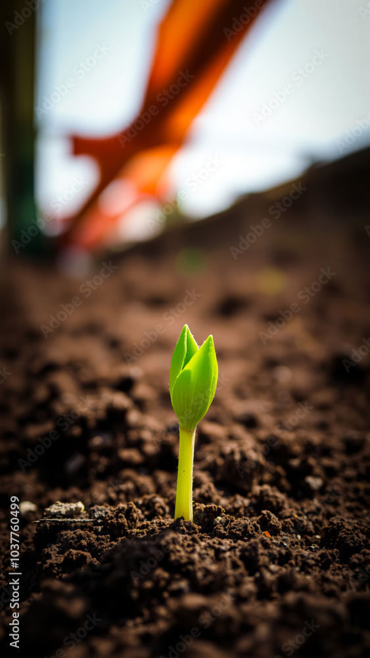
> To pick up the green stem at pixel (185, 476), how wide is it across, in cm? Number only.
0.4
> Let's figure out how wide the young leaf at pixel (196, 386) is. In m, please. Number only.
0.011
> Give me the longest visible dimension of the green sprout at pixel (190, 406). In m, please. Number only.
0.051
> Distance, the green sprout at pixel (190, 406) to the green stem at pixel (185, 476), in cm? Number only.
2.0
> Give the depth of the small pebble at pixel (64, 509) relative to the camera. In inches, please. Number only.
4.9
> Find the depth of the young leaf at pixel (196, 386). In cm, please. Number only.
10.6
